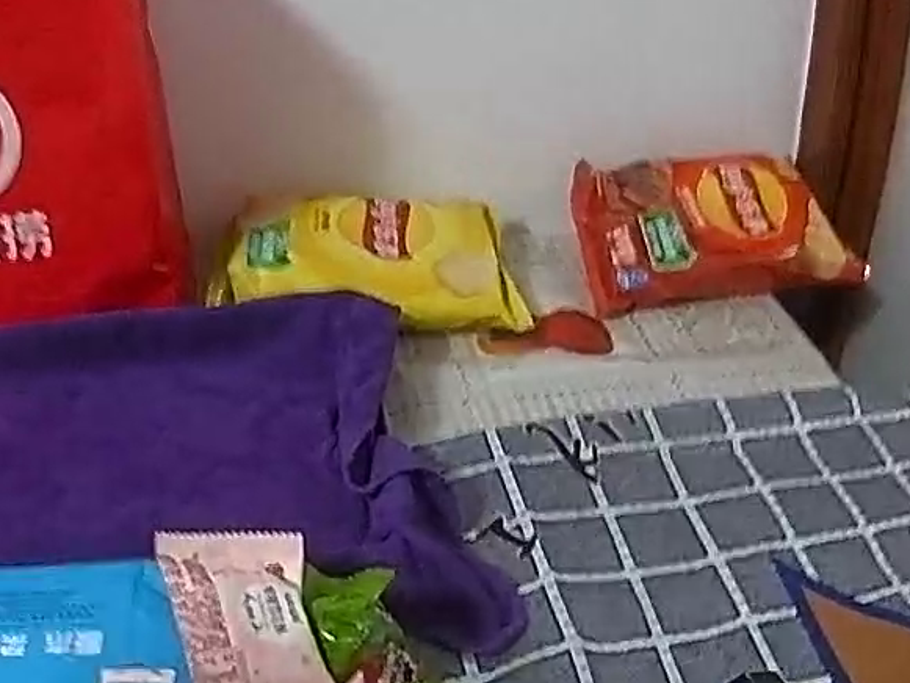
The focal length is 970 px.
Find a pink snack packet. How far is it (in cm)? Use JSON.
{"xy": [237, 585], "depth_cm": 33.0}
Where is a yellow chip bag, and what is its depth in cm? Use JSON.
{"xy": [429, 260], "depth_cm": 57.5}
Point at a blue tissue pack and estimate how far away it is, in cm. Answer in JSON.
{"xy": [63, 663], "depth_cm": 32.2}
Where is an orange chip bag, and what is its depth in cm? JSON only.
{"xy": [664, 232], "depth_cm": 58.5}
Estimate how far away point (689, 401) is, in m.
0.489
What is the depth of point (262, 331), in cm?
54.6
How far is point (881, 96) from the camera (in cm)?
56.4
